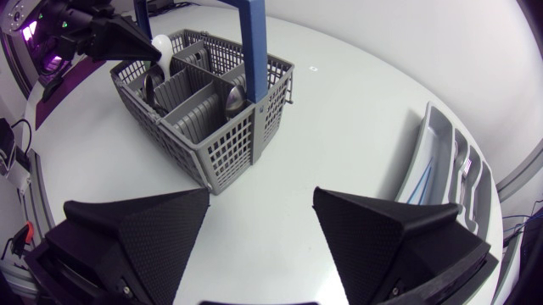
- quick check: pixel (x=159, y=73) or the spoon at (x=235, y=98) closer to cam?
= spoon at (x=235, y=98)
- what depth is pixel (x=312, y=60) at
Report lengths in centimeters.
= 44.1
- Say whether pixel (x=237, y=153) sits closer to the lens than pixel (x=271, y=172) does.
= Yep
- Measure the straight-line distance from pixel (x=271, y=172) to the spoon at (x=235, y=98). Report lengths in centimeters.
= 13.4
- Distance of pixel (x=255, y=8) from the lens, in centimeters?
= 10.5
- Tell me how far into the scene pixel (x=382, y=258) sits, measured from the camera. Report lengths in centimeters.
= 4.7
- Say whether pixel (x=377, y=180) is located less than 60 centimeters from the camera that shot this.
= Yep
